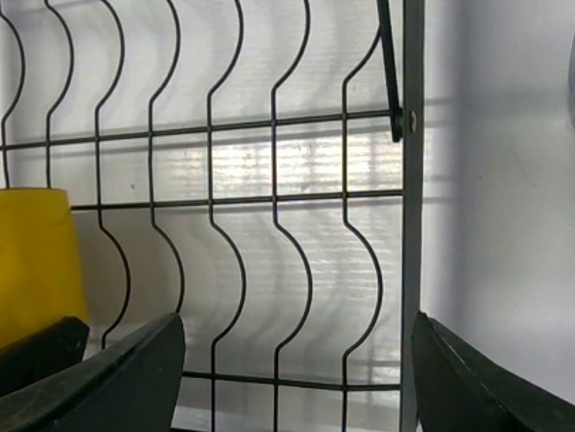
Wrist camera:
Seen from the camera, point (322, 137) lies at a depth of 290 mm.
Point (379, 54) appears at a camera distance of 279 mm.
Between point (477, 270) and point (39, 30), the distance is 301 mm.
As the crow flies, point (379, 54) to point (156, 341) is 202 mm.
